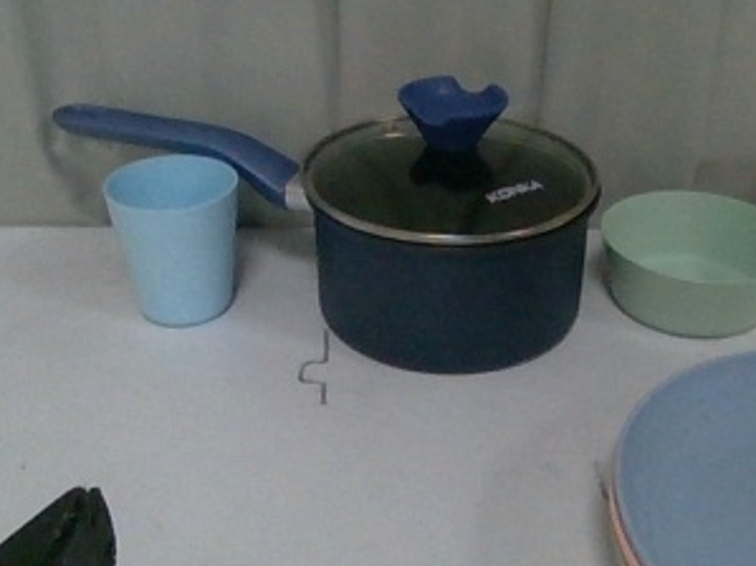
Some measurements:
### Suppose two grippers wait at opposite side edges of the image. Which one, left or right, has the shorter reach to the light blue plastic cup?
left

### If a curtain were drawn across the photo starting from the right edge, would the light blue plastic cup be hidden before the centre is?
no

